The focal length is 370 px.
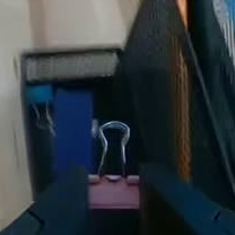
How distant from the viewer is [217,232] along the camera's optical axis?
68 mm

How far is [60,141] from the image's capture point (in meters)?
0.193

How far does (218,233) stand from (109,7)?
20.7cm

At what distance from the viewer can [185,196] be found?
0.085 meters

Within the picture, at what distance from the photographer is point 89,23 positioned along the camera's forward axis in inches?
9.49

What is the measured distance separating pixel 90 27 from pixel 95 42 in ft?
0.037

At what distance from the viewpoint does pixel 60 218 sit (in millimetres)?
70

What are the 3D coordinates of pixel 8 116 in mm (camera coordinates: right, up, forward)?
(-62, 0, 203)

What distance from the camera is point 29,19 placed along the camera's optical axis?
0.232 m

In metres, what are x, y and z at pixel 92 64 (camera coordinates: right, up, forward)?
(-0.014, 0.029, 0.204)

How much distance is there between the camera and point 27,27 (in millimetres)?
229

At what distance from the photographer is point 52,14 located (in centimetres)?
23.7

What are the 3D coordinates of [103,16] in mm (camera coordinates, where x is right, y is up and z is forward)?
(-10, 67, 246)

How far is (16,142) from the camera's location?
199mm
